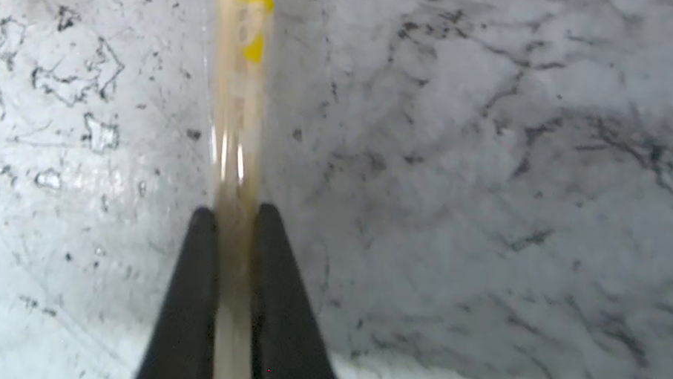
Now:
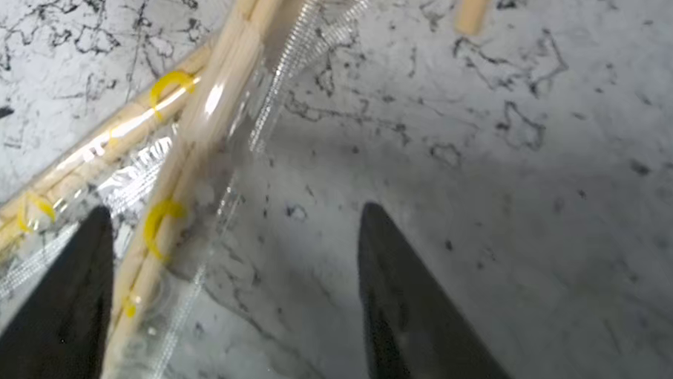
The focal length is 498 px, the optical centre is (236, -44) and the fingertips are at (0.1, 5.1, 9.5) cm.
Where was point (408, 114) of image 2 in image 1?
[9, 154]
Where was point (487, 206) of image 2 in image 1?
[90, 211]
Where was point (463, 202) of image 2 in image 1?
[71, 215]
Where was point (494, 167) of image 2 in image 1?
[88, 175]
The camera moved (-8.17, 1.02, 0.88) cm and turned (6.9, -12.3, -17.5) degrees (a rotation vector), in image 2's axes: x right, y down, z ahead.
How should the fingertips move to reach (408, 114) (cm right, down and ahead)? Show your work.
In image 1: (9, 154)
Lens distortion: small
Without the rotation = (9, 154) rotated by (-6.9, 12.3, 17.5) degrees = (65, 146)
Parallax in x = 65 − 408 = -343 px
Pixels from centre = 65 − 236 = -171 px
Depth = (focal length × move right − pixels from centre × move ahead) ÷ parallax = (498 × (-8.17) − (-171) × 0.88) ÷ (-343) = (-4068.66 − (-150.48)) ÷ (-343) = -3918.18 ÷ (-343) = 11.4 cm
Right of the camera ≈ 3.9 cm
Down from the camera ≈ 3.4 cm
Offset = (right, down, depth) − fingertips = (3.9, 3.4, 11.4) − (0.1, 5.1, 9.5) = (3.8, -1.7, 1.9) cm
Would the fingertips close on that exact spot? no
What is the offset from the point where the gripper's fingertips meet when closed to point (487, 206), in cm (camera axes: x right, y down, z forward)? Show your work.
In image 1: (90, 211)
Lens distortion: small
Without the rotation = (90, 211) rotated by (-6.9, 12.3, 17.5) degrees = (115, 232)
Parallax in x = 115 − 487 = -372 px
Pixels from centre = 115 − 236 = -121 px
Depth = (focal length × move right − pixels from centre × move ahead) ÷ parallax = (498 × (-8.17) − (-121) × 0.88) ÷ (-372) = (-4068.66 − (-106.48)) ÷ (-372) = -3962.18 ÷ (-372) = 10.7 cm
Right of the camera ≈ 5.3 cm
Down from the camera ≈ 5.0 cm
Offset = (right, down, depth) − fingertips = (5.3, 5.0, 10.7) − (0.1, 5.1, 9.5) = (5.2, -0.1, 1.2) cm
Would the fingertips close on that exact spot? no
